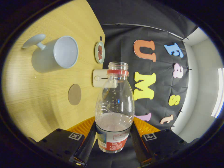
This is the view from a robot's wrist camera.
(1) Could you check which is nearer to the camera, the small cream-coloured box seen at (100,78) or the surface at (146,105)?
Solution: small cream-coloured box seen at (100,78)
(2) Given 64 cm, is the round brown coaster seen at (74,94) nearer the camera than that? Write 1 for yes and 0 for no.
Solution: 1
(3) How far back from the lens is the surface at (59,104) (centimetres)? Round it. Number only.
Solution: 22
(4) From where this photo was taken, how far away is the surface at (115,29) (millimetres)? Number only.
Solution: 734
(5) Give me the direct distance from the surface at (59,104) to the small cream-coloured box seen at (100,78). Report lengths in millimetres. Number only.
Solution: 307
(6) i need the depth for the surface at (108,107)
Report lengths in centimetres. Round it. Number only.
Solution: 10
